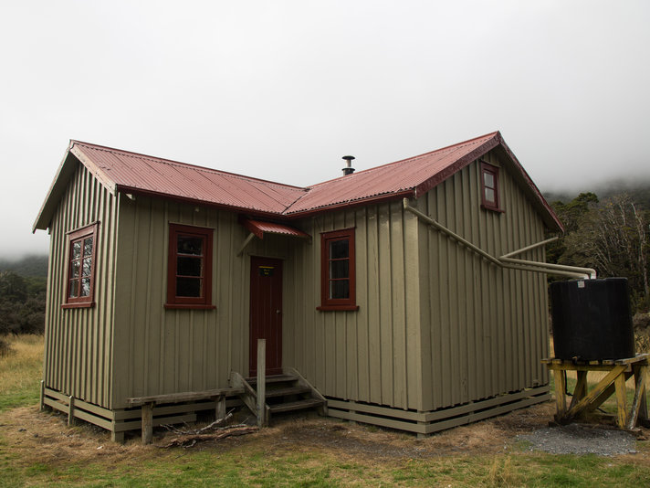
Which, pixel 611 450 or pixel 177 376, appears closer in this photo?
pixel 611 450

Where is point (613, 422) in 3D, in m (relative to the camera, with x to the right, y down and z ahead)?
(4.51, 2.79, 8.30)

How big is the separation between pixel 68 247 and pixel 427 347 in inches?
275

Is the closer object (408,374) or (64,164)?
(408,374)

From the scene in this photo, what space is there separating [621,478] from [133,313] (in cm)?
680

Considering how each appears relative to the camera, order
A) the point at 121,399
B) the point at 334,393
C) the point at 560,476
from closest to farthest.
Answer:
the point at 560,476 < the point at 121,399 < the point at 334,393

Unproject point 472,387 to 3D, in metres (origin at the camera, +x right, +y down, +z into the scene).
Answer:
(2.50, 2.44, 8.97)

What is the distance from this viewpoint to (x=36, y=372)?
14912 mm

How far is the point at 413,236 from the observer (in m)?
8.36

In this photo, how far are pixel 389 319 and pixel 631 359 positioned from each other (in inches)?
141

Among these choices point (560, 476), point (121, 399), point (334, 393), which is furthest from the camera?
point (334, 393)

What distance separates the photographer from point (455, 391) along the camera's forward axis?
8.62 meters

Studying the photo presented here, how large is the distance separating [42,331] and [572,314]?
79.4ft

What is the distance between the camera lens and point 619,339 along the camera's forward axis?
25.4ft

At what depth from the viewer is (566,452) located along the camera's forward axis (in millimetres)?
6983

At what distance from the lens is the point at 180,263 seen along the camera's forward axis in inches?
348

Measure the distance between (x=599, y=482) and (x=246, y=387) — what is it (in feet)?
17.4

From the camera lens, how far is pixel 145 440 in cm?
770

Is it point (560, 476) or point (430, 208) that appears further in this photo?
point (430, 208)

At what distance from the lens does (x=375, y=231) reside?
895 cm

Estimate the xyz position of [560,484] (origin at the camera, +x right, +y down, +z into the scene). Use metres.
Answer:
(2.55, 2.60, 5.74)

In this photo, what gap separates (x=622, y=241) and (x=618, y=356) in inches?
1259

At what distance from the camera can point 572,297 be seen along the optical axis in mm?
8081
